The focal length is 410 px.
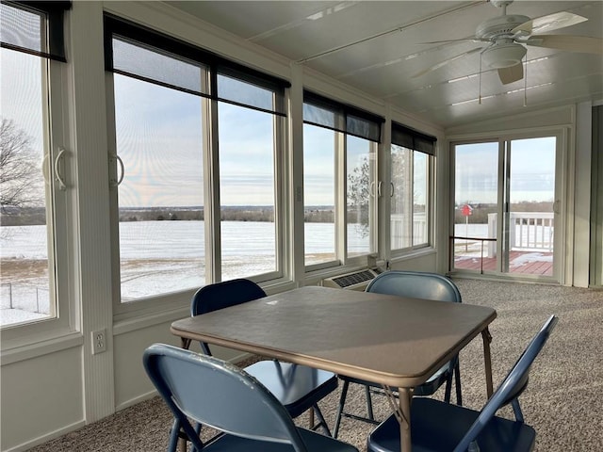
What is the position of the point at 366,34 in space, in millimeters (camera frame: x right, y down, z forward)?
(489, -1454, 3131)

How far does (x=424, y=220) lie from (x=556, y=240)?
1869 millimetres

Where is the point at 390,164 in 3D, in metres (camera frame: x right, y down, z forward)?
(1.14, -0.79, 5.30)

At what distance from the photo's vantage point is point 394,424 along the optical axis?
140 cm

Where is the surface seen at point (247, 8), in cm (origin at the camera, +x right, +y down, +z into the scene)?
(-35, -140, 266)

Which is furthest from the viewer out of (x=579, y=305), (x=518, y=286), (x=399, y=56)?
(x=518, y=286)

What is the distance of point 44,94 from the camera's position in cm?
214

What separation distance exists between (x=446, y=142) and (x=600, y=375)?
15.4 feet

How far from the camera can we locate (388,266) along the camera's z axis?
520 centimetres

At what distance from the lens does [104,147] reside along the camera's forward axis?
7.66 feet

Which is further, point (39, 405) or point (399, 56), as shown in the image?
point (399, 56)

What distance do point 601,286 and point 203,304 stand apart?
234 inches

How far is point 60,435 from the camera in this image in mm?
2123

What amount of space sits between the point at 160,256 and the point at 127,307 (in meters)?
0.39

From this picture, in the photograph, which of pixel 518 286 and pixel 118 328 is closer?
pixel 118 328

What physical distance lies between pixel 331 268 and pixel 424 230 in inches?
110

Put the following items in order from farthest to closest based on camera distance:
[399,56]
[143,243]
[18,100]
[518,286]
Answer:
[518,286], [399,56], [143,243], [18,100]

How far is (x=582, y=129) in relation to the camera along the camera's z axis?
5.70 m

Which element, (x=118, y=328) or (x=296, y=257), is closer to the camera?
(x=118, y=328)

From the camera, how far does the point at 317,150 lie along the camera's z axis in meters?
4.21

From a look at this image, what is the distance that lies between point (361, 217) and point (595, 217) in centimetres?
342

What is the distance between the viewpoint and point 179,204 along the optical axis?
2.86 m

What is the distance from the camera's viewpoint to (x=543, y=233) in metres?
6.18
